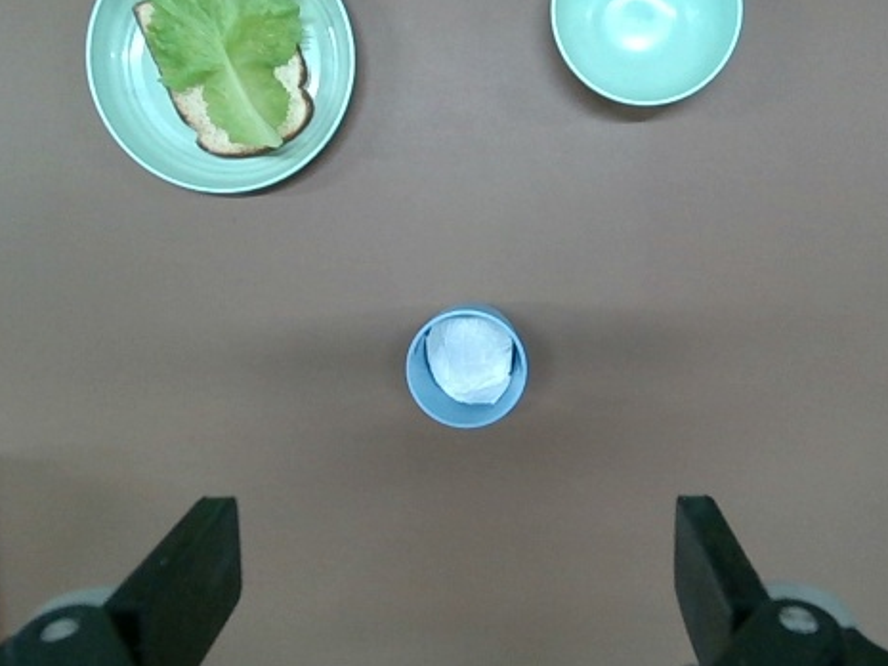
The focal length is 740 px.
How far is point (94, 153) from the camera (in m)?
0.576
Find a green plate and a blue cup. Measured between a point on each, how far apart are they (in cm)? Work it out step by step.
Green plate: pixel (132, 102), depth ≈ 56.3 cm
Blue cup: pixel (455, 415), depth ≈ 53.7 cm
Difference across the image ≈ 34.1 cm
Depth difference = 56.3 − 53.7 = 2.6 cm
Straight-line distance = √(difference across the image² + depth difference²) = √(34.1² + 2.6²) = 34.2 cm
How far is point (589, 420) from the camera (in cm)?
59.4
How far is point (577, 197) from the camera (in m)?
0.581
